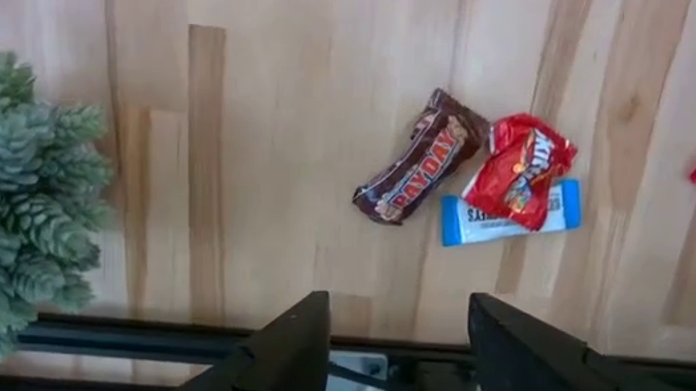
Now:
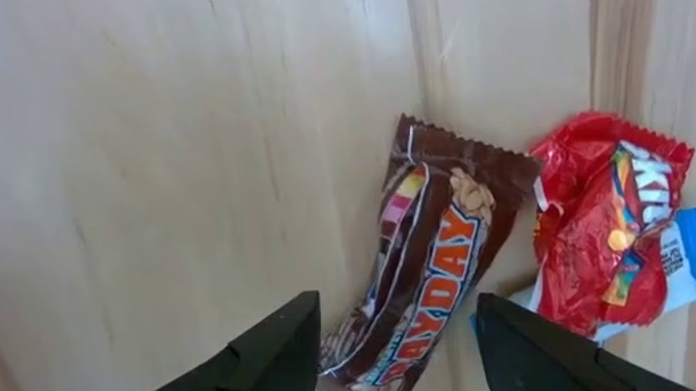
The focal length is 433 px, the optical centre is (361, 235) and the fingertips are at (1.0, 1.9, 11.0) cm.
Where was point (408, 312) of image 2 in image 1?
[414, 167]
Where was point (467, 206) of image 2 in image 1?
[453, 132]
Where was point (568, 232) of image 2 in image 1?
[498, 161]
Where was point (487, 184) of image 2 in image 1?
[467, 128]
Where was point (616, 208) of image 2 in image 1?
[521, 155]
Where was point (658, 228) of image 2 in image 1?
[543, 175]
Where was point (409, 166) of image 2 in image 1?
[433, 110]
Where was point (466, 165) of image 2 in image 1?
[459, 117]
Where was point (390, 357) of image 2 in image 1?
[400, 188]
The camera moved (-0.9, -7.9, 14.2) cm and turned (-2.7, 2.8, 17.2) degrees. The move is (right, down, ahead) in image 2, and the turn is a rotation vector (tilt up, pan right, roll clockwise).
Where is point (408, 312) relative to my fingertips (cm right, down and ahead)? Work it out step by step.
Match in image 1: (414, 167)
Lens distortion: small
With the camera's turn undone = (414, 167) rotated by (2.7, -2.8, -17.2) degrees = (368, 137)
Shift in y = 137 - 312 = -175 px
Pixels from centre = 137 - 235 = -98 px
Depth = (focal length * move down - pixels from centre * move ahead) / shift = (433 * (-7.9) - (-98) * 14.2) / (-175) = (-3420.7 - (-1391.6)) / (-175) = -2029.1 / (-175) = 11.6 cm
Right of the camera = (x - centre x) * depth / focal length = (408 - 361) * 11.6 / 433 = 1.3 cm
Down from the camera = (y - centre y) * depth / focal length = (312 - 235) * 11.6 / 433 = 2.1 cm
From the fingertips = (right, down, depth) - fingertips = (1.3, 2.1, 11.6) - (1.0, 1.9, 11.0) = (0.3, 0.2, 0.6) cm
Between the fingers? maybe
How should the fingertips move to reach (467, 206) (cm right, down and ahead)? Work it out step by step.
Match in image 1: (453, 132)
Lens distortion: small
With the camera's turn undone = (453, 132) rotated by (2.7, -2.8, -17.2) degrees = (395, 92)
Shift in y = 92 - 206 = -114 px
Pixels from centre = 92 - 235 = -143 px
Depth = (focal length * move down - pixels from centre * move ahead) / shift = (433 * (-7.9) - (-143) * 14.2) / (-114) = (-3420.7 - (-2030.6)) / (-114) = -1390.1 / (-114) = 12.2 cm
Right of the camera = (x - centre x) * depth / focal length = (467 - 361) * 12.2 / 433 = 3.0 cm
Down from the camera = (y - centre y) * depth / focal length = (206 - 235) * 12.2 / 433 = -0.8 cm
From the fingertips = (right, down, depth) - fingertips = (3.0, -0.8, 12.2) - (1.0, 1.9, 11.0) = (2.0, -2.7, 1.2) cm
Between the fingers? no
